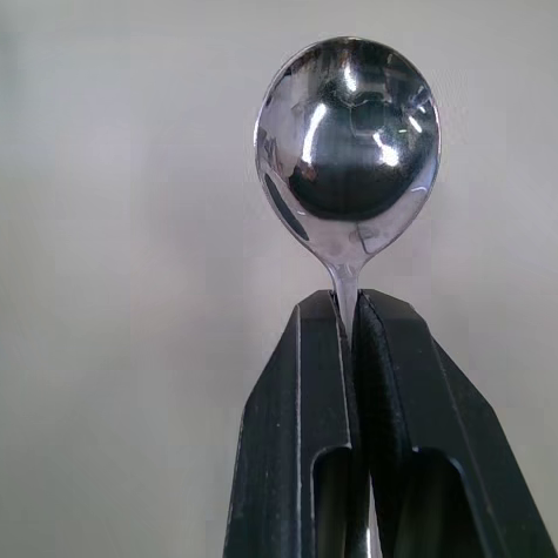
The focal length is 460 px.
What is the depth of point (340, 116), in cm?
10.2
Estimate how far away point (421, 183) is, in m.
0.11
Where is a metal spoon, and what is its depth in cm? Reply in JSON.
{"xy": [347, 128], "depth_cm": 10.2}
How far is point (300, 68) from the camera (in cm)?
10.3
